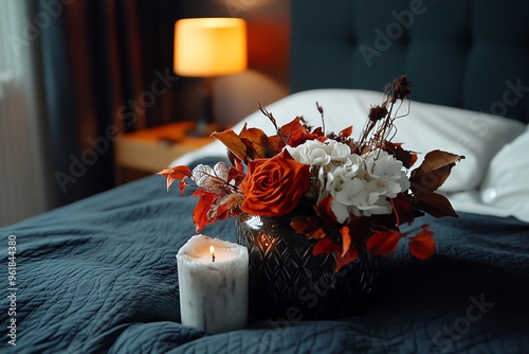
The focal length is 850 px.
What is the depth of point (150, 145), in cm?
238.7
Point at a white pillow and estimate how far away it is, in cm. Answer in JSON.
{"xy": [409, 127], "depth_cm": 183.9}
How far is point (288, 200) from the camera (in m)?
1.02
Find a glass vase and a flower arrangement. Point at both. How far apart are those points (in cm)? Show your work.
Glass vase: pixel (299, 273), depth ≈ 107.2 cm
Flower arrangement: pixel (328, 182), depth ≈ 102.0 cm
Difference across the image ≈ 11.9 cm
Depth difference = 107.2 − 102.0 = 5.2 cm
Straight-line distance = √(difference across the image² + depth difference²) = √(11.9² + 5.2²) = 13.0 cm
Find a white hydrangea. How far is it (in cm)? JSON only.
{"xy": [353, 177], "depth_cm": 102.9}
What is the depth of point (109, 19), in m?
2.37
